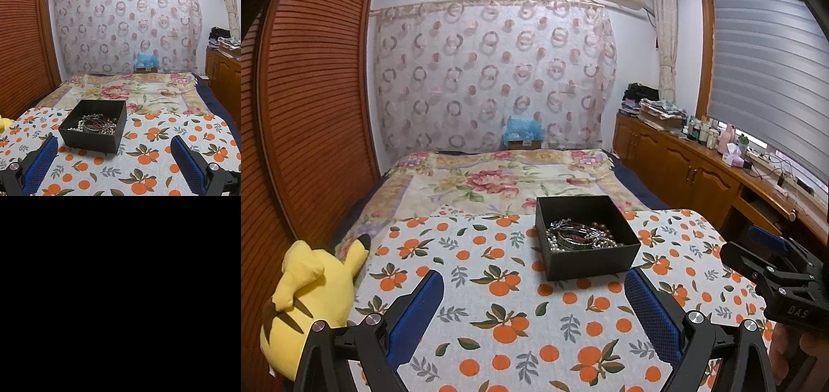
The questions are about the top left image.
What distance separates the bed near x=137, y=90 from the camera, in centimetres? 120
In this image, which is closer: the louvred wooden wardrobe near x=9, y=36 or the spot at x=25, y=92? louvred wooden wardrobe near x=9, y=36
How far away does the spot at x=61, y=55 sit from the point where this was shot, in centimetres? 221
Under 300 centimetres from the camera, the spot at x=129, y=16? Yes
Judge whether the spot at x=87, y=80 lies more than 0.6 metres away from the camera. Yes
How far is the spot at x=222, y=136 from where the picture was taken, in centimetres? 27
